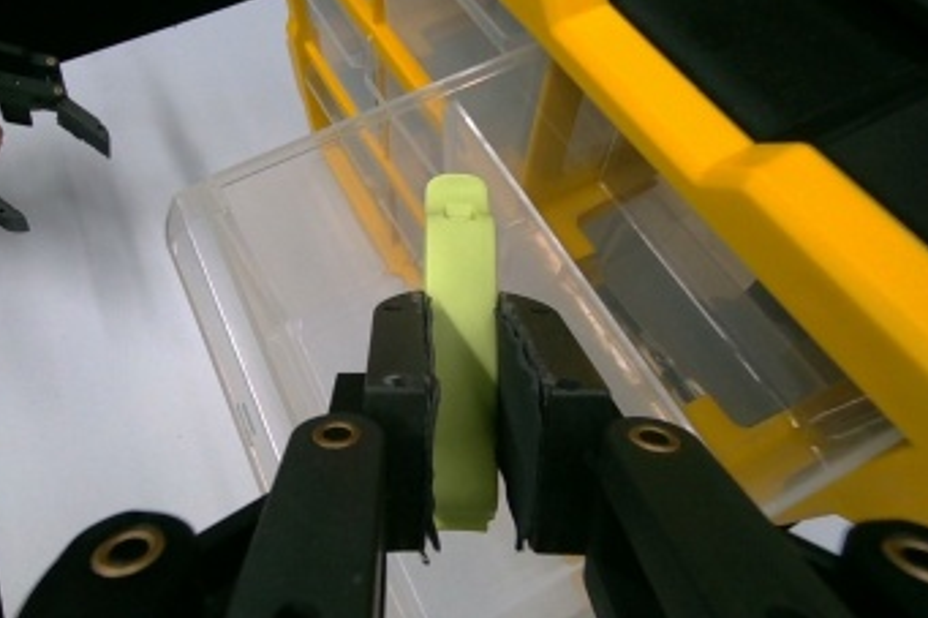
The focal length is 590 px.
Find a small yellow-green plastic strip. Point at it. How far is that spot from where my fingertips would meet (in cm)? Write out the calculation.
Where the fingertips would meet: at (449, 331), depth ≈ 11.2 cm
Small yellow-green plastic strip: at (461, 224), depth ≈ 9.3 cm
Ahead = object depth − fingertip depth = 9.3 − 11.2 = -1.9 cm
Right of the fingertips ≈ 0.0 cm
Down from the fingertips ≈ -1.8 cm
Total distance = √(ahead² + right² + down²) = √((-1.9)² + 0.0² + (-1.8)²) = 2.6 cm
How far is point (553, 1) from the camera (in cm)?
14.1
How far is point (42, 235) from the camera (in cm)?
49.1
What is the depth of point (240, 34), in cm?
59.6
